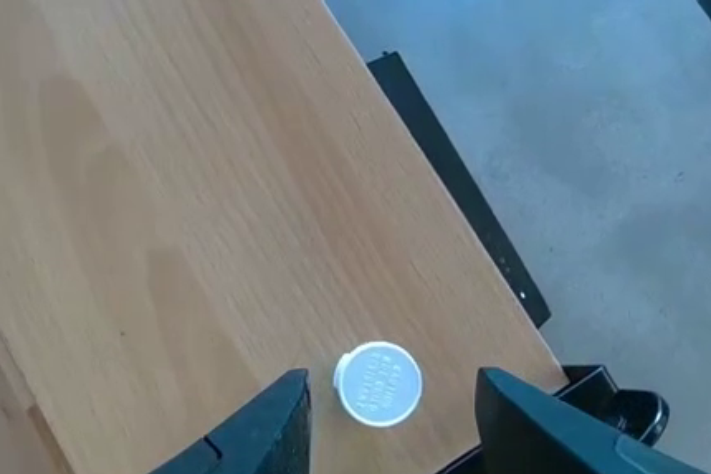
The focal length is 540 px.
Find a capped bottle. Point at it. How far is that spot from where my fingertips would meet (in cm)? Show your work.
Where the fingertips would meet: pixel (404, 388), depth ≈ 10.9 cm
Capped bottle: pixel (377, 383), depth ≈ 16.6 cm
Forward = object depth − fingertip depth = 16.6 − 10.9 = 5.7 cm
Right of the fingertips ≈ -0.3 cm
Down from the fingertips ≈ 0.8 cm
Straight-line distance = √(forward² + right² + down²) = √(5.7² + (-0.3)² + 0.8²) = 5.8 cm
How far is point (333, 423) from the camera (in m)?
0.224
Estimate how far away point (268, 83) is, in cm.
24.3
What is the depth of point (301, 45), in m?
0.247
